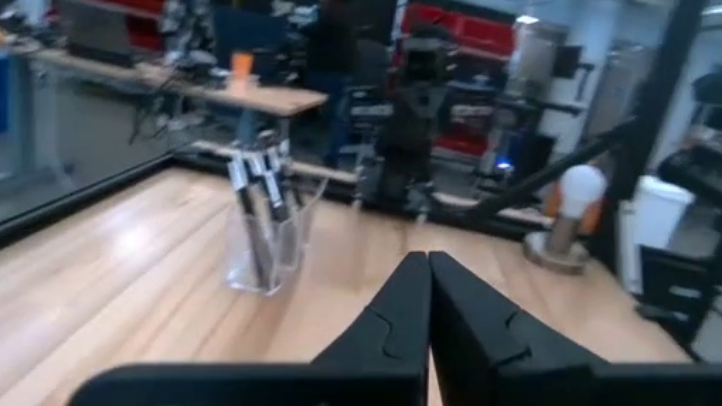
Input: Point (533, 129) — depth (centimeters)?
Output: Estimated at 372.0 cm.
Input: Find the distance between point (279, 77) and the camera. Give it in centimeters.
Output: Roughly 249.9 cm from the viewpoint.
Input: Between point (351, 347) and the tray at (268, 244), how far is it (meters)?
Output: Straight line: 0.409 m.
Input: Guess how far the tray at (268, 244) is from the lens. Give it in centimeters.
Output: I'd say 46.3 cm.
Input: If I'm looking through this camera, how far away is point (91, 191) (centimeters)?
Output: I'd say 57.6 cm.
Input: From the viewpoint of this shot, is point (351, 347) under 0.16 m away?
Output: Yep.
